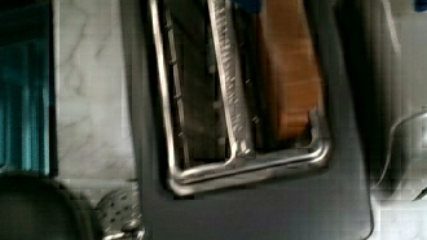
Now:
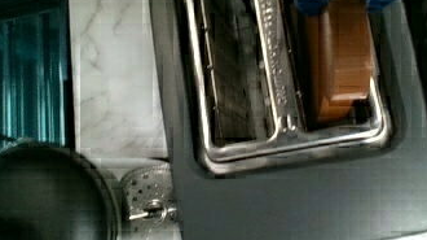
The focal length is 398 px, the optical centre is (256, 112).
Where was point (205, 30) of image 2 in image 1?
[173, 63]
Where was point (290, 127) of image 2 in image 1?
[244, 151]
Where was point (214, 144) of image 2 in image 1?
[179, 167]
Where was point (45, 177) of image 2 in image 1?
[25, 199]
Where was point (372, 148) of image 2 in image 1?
[314, 168]
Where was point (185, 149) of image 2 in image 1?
[152, 174]
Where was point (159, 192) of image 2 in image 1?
[136, 213]
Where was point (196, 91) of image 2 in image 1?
[163, 119]
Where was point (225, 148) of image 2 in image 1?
[188, 171]
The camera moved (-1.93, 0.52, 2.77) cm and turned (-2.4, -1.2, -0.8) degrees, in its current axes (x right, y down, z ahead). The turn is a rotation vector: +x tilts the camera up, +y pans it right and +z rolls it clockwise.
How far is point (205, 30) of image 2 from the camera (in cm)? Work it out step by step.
Same point in image 1: (173, 63)
Lens distortion: small
Without the rotation = (173, 63) rotated by (2.4, 1.2, 0.8) degrees = (182, 45)
Parallax in x = 182 - 205 = -23 px
Pixels from centre = 182 - 256 = -74 px
Depth = (focal length * move right - pixels from centre * move ahead) / parallax = (398 * (-1.93) - (-74) * 2.77) / (-23) = (-768.14 - (-204.98)) / (-23) = -563.16 / (-23) = 24.5 cm
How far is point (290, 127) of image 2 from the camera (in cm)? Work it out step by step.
Same point in image 1: (244, 151)
Lens distortion: small
Without the rotation = (244, 151) rotated by (2.4, 1.2, 0.8) degrees = (252, 134)
Parallax in x = 252 - 290 = -38 px
Pixels from centre = 252 - 256 = -4 px
Depth = (focal length * move right - pixels from centre * move ahead) / parallax = (398 * (-1.93) - (-4) * 2.77) / (-38) = (-768.14 - (-11.08)) / (-38) = -757.06 / (-38) = 19.9 cm
